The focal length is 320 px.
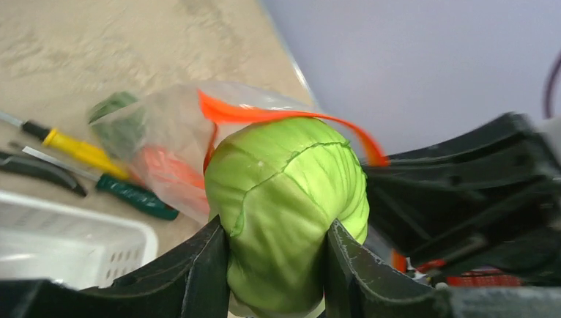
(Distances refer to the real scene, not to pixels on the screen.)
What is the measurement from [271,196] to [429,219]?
12.4cm

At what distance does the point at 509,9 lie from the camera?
479mm

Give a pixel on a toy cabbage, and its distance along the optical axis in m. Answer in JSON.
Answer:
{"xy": [288, 202], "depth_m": 0.114}

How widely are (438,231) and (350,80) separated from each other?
52.6cm

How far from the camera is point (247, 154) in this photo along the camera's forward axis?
0.121 m

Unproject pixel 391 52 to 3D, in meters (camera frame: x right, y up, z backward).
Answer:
(0.213, 0.204, -0.599)

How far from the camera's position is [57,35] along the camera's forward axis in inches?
13.52

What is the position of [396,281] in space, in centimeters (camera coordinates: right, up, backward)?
(2.7, -2.8, -7.1)

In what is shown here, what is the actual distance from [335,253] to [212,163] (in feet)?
0.207

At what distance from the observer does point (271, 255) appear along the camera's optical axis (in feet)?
0.375

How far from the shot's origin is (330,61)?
2.195ft

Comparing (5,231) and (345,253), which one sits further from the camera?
(5,231)

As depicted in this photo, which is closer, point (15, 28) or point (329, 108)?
point (15, 28)

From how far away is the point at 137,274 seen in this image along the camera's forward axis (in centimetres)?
7.8

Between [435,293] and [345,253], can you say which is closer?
[435,293]

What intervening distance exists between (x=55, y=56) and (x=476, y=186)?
1.301 ft

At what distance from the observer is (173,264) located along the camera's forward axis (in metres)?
0.085

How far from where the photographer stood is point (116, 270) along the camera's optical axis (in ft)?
0.927
